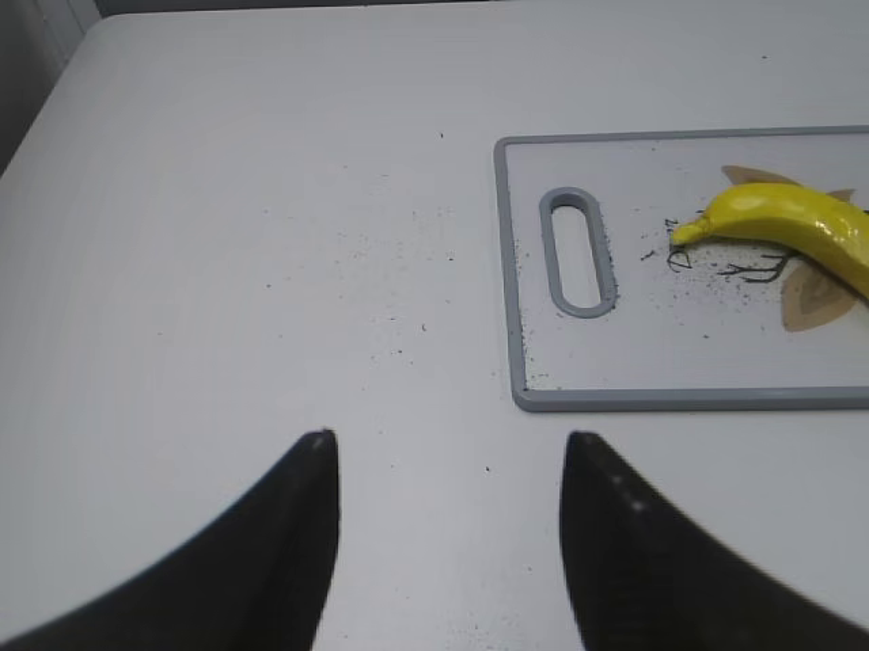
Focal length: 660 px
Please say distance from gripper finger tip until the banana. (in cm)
About 36.2 cm straight-line.
